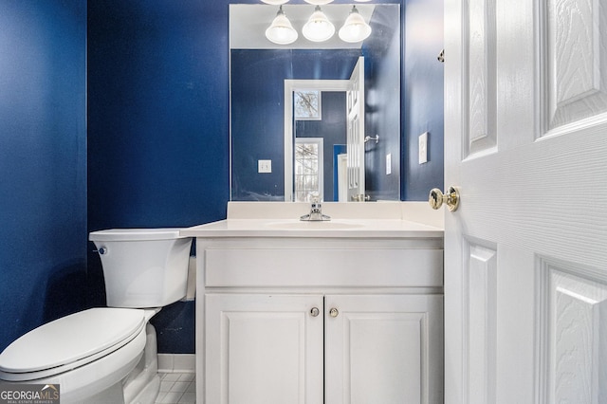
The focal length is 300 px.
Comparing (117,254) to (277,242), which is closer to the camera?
(277,242)

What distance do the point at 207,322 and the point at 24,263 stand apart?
0.93m

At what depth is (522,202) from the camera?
1.57 feet

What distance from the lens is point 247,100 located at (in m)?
1.54

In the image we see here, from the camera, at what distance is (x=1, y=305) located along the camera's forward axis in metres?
1.15

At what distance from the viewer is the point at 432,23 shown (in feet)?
3.79

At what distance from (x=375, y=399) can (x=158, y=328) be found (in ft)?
3.92

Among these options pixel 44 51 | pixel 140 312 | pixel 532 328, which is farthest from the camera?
pixel 44 51

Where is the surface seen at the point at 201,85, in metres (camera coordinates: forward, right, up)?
(1.56, -0.54, 0.61)

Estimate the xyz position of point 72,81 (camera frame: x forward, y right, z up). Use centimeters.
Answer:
(149, -117, 61)

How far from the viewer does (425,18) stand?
122 cm

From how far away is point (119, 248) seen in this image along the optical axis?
126 cm

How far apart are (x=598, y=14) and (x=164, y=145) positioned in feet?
5.33

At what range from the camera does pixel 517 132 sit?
1.62 ft

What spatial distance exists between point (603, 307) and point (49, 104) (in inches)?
76.0

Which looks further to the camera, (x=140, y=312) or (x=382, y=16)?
(x=382, y=16)

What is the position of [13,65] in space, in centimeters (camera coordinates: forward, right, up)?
(121, -118, 56)

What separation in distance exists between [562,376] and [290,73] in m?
1.49

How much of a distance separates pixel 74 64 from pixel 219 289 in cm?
145

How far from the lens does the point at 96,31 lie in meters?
1.57

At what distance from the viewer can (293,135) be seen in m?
1.52

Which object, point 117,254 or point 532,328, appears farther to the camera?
point 117,254

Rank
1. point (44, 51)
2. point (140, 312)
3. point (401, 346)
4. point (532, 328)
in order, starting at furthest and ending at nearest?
1. point (44, 51)
2. point (140, 312)
3. point (401, 346)
4. point (532, 328)
